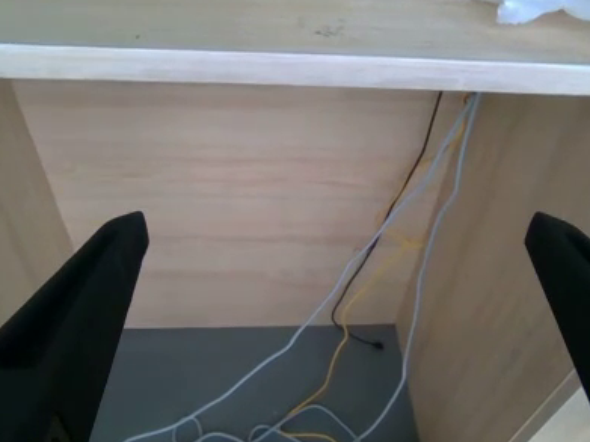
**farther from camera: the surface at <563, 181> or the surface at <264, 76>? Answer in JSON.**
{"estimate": "surface at <563, 181>"}

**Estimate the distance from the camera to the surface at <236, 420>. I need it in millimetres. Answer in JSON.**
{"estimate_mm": 1071}

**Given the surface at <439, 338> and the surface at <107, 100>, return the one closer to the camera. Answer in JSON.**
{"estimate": "surface at <107, 100>"}

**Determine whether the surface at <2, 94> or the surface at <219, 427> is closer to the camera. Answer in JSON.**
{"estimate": "surface at <2, 94>"}

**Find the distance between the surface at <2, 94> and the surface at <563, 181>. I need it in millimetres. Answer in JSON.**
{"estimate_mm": 785}

